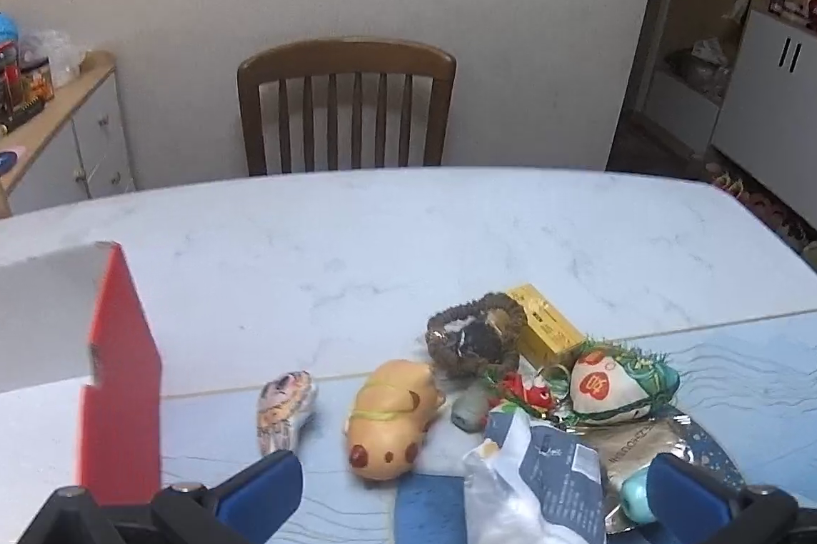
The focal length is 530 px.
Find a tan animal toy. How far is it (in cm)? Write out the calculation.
Location: (393, 427)
Edge pixels: (360, 478), (419, 362)
Size in the image = sqrt((419 - 360)^2 + (478 - 362)^2) = 130 px
Actual size: about 7.6 cm
Depth = focal length * actual size / size in the image = 530 * 7.6 / 130 = 31.0 cm
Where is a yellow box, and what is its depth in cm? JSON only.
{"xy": [547, 325], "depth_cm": 38.3}
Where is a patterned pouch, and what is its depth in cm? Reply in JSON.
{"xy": [284, 411], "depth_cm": 29.6}
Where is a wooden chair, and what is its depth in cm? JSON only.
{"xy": [346, 58], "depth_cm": 94.5}
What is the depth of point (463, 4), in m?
1.03
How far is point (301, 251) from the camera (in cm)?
46.0
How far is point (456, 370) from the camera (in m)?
0.34
